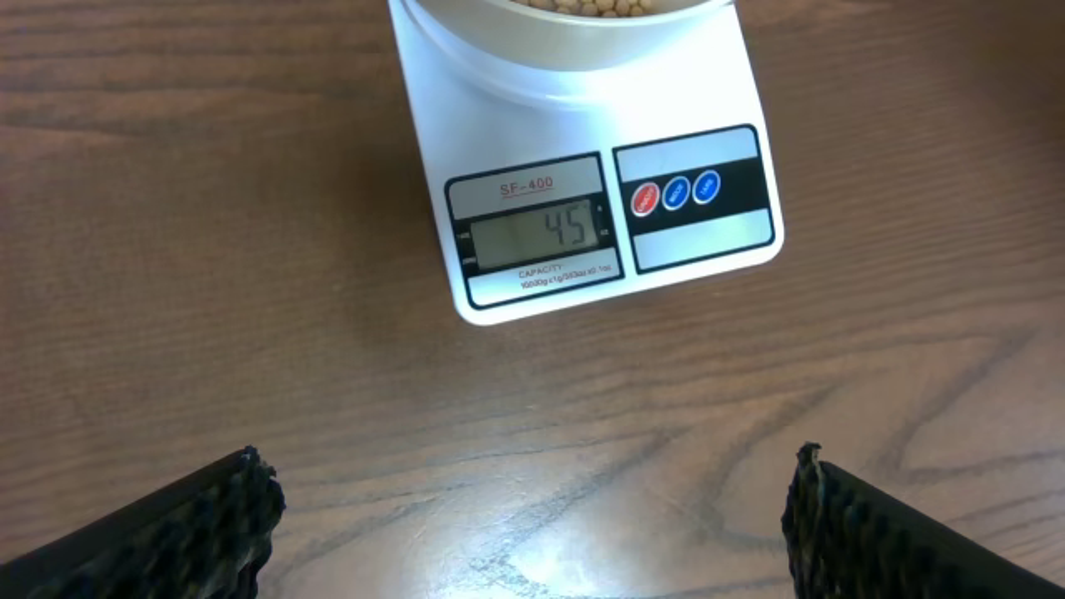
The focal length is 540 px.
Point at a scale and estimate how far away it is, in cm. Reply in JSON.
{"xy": [601, 177], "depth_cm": 23.0}
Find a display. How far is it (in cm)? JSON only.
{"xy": [544, 232], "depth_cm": 22.6}
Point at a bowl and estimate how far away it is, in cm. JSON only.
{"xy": [549, 40], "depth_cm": 16.4}
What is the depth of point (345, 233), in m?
0.235
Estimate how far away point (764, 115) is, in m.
0.264
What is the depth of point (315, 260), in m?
0.233
